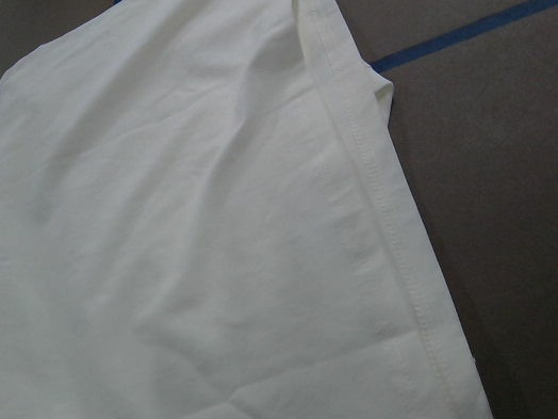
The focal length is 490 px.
Query: So how far away from us is pixel (251,133) in this picture in inches?
Result: The depth of pixel (251,133) is 13.1 in.
Query: So how far away from us is pixel (263,294) in this picture in inches?
Result: The depth of pixel (263,294) is 11.5 in.
Query: So how far away from us is pixel (366,321) in this picture in inches?
Result: The depth of pixel (366,321) is 10.4 in.
